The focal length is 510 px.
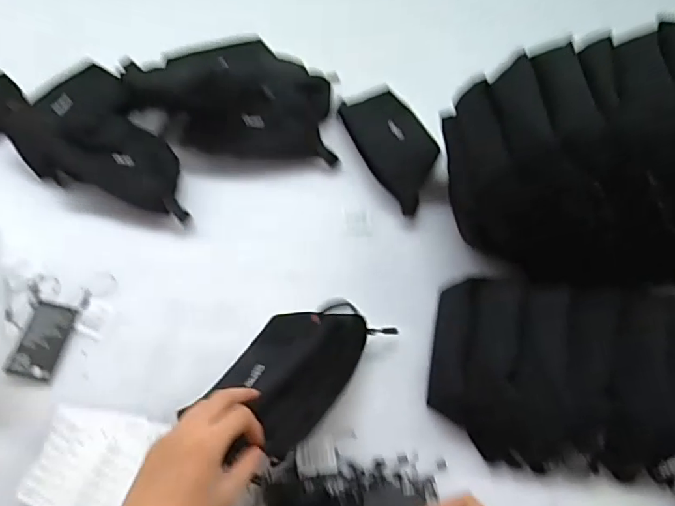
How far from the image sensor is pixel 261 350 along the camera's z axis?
0.54 meters

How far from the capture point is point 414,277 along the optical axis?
648 mm

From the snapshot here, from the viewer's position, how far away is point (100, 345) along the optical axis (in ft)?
1.95

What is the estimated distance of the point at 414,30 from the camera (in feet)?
2.89

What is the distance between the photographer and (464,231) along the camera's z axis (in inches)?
25.44

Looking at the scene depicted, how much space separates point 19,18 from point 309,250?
3.459 ft

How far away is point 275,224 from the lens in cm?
68.0

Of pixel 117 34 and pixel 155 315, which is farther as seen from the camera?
pixel 117 34

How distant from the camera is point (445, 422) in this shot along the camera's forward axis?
1.880ft

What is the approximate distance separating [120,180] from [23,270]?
0.16 meters

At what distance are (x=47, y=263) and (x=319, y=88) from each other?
43.3 centimetres

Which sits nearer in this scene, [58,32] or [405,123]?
[405,123]

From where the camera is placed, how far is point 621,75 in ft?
1.76

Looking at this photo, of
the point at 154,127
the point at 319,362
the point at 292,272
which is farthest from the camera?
the point at 154,127

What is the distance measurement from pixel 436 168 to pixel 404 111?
0.10 m

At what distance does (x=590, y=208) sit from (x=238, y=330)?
1.383ft

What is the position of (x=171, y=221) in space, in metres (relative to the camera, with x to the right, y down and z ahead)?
(-0.213, -0.041, 0.657)

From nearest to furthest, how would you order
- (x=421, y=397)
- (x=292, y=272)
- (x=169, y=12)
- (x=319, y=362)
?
(x=319, y=362), (x=421, y=397), (x=292, y=272), (x=169, y=12)

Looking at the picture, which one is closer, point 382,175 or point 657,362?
point 657,362

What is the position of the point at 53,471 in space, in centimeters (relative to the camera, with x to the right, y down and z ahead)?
(-27.9, 21.4, 50.3)

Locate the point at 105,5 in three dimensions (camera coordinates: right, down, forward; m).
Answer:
(-0.619, -0.661, 1.365)

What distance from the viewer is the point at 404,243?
0.67 m

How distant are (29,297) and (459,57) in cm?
71.0
